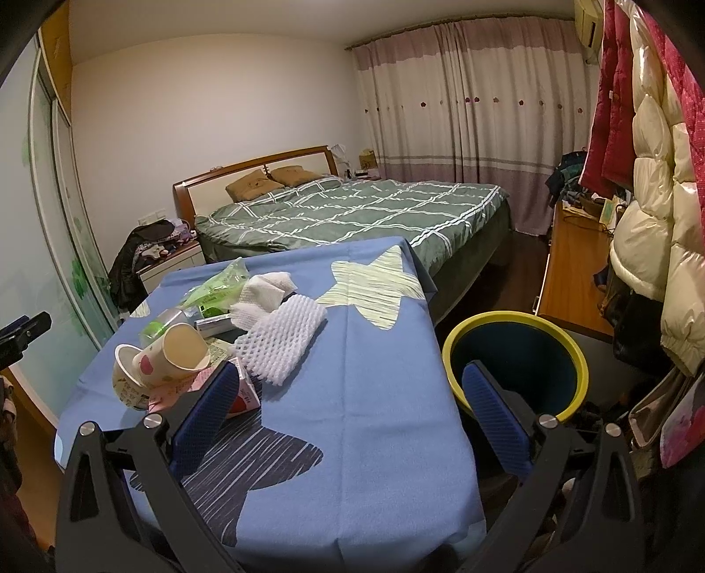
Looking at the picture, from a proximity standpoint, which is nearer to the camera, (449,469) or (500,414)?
(500,414)

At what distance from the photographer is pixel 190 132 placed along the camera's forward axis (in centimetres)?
188.4

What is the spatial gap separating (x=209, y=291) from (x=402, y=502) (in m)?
0.361

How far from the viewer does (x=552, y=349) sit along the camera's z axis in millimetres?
344

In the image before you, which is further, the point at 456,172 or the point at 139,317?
the point at 456,172

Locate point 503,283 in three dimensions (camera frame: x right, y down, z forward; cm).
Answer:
(115.4, -3.7, 179.8)

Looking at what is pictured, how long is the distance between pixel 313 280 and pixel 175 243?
1.959 meters

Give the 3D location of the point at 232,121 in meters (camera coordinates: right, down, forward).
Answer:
(-1.171, -1.665, 2.141)

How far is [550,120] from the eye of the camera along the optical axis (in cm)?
169.7

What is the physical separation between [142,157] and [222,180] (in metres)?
0.858

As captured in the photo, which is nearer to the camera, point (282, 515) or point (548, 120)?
point (282, 515)

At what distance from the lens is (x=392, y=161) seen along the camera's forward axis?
318.1cm

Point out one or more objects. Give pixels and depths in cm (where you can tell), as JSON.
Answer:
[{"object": "wooden desk", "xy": [572, 264], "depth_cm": 73.6}, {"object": "small carton", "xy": [242, 394]}, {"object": "yellow-rimmed bin", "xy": [515, 357], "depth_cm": 40.5}]

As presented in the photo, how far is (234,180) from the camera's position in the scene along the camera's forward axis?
2.278 meters

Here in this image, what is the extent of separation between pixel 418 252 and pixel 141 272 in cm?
193.7

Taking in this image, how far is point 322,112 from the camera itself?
2.822 meters

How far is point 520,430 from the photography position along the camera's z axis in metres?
0.064

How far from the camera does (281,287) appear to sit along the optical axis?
43.6 cm
